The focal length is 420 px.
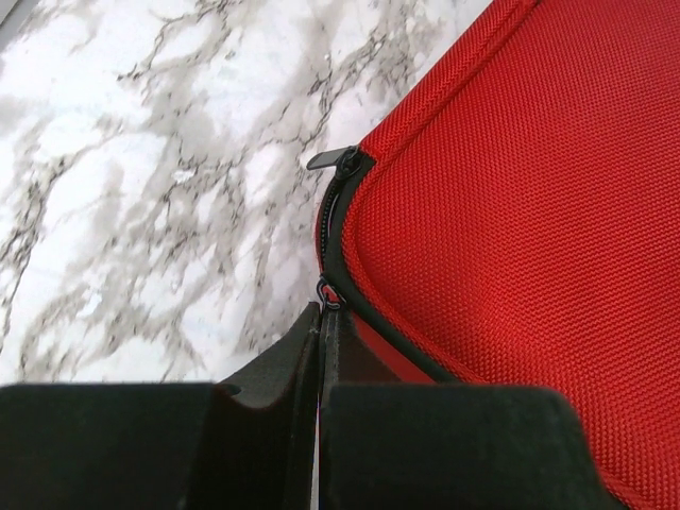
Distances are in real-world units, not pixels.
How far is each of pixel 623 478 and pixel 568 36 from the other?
17.3 cm

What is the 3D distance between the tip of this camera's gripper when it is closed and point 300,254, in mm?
85

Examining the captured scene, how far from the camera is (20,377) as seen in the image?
20.4cm

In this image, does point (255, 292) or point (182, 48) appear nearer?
point (255, 292)

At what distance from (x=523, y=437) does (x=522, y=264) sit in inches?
4.93

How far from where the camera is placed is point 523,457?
31 millimetres

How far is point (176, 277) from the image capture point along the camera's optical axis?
223 mm

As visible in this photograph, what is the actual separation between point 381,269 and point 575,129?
98 millimetres

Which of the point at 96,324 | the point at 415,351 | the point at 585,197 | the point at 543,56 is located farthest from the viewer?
the point at 96,324

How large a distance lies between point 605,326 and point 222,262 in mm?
178

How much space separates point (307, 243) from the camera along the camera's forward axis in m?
0.231

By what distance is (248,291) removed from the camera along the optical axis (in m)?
0.222

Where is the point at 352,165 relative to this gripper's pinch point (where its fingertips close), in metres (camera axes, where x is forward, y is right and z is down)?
(0.003, 0.010, -0.053)

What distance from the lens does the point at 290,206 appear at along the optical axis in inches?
9.37

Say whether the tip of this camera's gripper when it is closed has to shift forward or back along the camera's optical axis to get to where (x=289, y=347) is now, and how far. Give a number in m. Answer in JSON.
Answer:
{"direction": "back", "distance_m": 0.049}

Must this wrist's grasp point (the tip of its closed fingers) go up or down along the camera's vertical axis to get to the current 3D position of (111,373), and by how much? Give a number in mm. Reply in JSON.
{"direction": "down", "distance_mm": 38}

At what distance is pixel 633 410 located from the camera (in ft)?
0.429

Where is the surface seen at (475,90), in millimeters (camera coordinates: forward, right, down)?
(170, 54, -70)

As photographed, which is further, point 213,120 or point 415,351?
point 213,120

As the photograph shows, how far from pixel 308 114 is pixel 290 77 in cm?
3.1

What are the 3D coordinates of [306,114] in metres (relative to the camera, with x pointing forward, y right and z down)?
(0.257, -0.023, -0.091)

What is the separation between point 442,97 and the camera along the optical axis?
0.164m

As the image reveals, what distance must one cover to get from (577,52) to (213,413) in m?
0.207

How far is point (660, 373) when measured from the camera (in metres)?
0.133

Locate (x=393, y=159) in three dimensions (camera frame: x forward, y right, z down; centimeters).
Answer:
(15.7, 1.9, -3.8)

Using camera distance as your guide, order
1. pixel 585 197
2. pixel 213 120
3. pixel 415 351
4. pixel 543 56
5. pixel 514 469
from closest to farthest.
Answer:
pixel 514 469 → pixel 415 351 → pixel 585 197 → pixel 543 56 → pixel 213 120

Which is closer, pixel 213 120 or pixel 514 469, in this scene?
pixel 514 469
